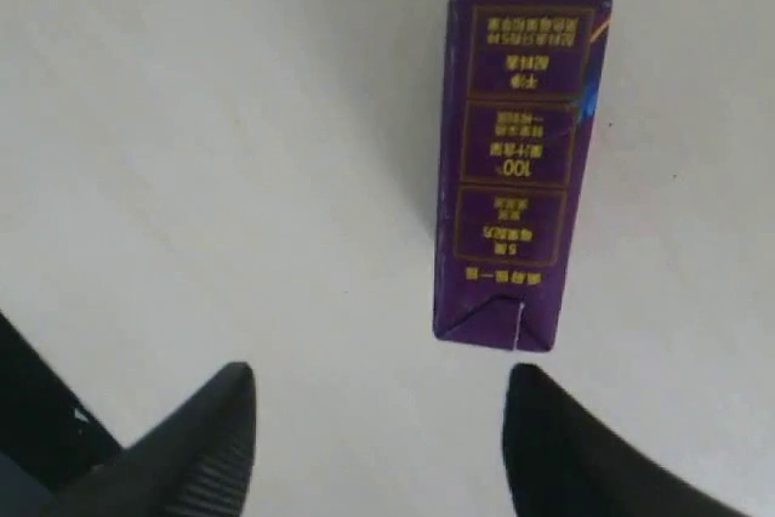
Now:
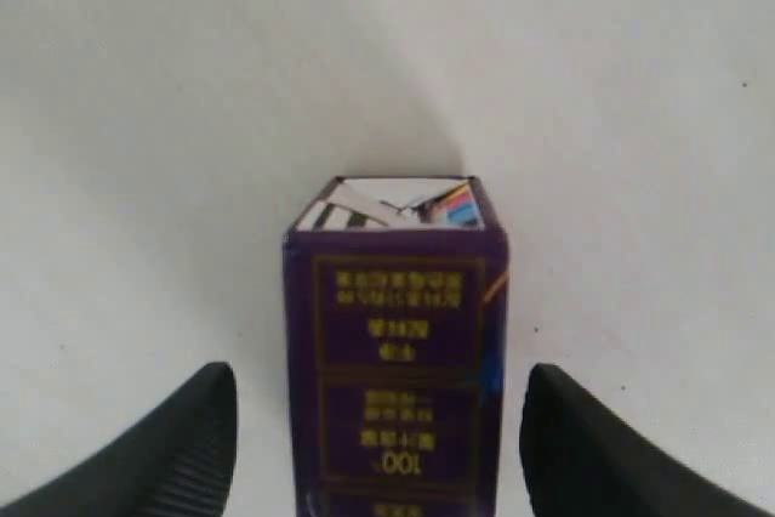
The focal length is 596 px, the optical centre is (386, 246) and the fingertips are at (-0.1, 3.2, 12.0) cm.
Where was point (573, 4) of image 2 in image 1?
out of view
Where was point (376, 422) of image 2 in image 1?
[503, 137]
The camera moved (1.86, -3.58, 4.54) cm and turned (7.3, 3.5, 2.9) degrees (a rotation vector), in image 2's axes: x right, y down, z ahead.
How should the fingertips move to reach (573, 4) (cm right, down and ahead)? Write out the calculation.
Match in image 1: out of view, so can't triangulate
Depth by eye ~ 12.4 cm
Right of the camera = (x - centre x) * depth / focal length = (573 - 386) * 12.4 / 596 = 3.9 cm
Down from the camera = (y - centre y) * depth / focal length = (4 - 246) * 12.4 / 596 = -5.0 cm
Offset = (right, down, depth) - fingertips = (3.9, -5.0, 12.4) - (-0.1, 3.2, 12.0) = (4.0, -8.2, 0.4) cm
Between the fingers? no
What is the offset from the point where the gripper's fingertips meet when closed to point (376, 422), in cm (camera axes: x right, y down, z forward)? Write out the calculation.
Match in image 1: (503, 137)
Lens distortion: small
Without the rotation = (503, 137) rotated by (-7.3, -3.5, -2.9) degrees = (460, 210)
Disparity in y = 210 - 422 = -212 px
Pixels from centre = 210 - 246 = -36 px
Depth = (focal length * move down - pixels from centre * move ahead) / disparity = (596 * (-3.58) - (-36) * 4.54) / (-212) = (-2133.68 - (-163.44)) / (-212) = -1970.24 / (-212) = 9.3 cm
Right of the camera = (x - centre x) * depth / focal length = (376 - 386) * 9.3 / 596 = -0.2 cm
Down from the camera = (y - centre y) * depth / focal length = (422 - 246) * 9.3 / 596 = 2.7 cm
Offset = (right, down, depth) - fingertips = (-0.2, 2.7, 9.3) - (-0.1, 3.2, 12.0) = (-0.1, -0.5, -2.7) cm
Between the fingers? maybe
